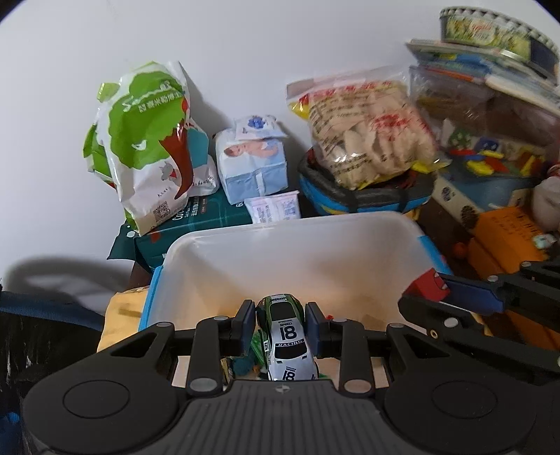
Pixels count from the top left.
Q1. What is the true 3D distance from the surface at (457, 212) to the surface at (287, 383)? Give it in cm.
A1. roughly 59.7 centimeters

Q2. Please tell me whether the surface at (457, 212) or the surface at (287, 383) is farther from the camera.
A2. I'd go with the surface at (457, 212).

Q3. Please determine how far apart the surface at (301, 243) and the surface at (433, 347) are. Give it in cm.
A3. roughly 22.3 centimeters

Q4. From the camera, how far is the surface at (417, 236)? Give it in cm.
A4. It's about 24.3 centimeters away.

Q5. Estimate depth: the surface at (243, 260). Give it in cm.
A5. It's 30.1 centimeters away.

Q6. Can you tell me whether the surface at (326, 67) or the surface at (433, 347) is closer to the camera?
A6. The surface at (433, 347) is closer.

Q7. Estimate the distance between the camera and the surface at (301, 243). Give it in cm.
A7. Estimated at 29.2 centimeters.

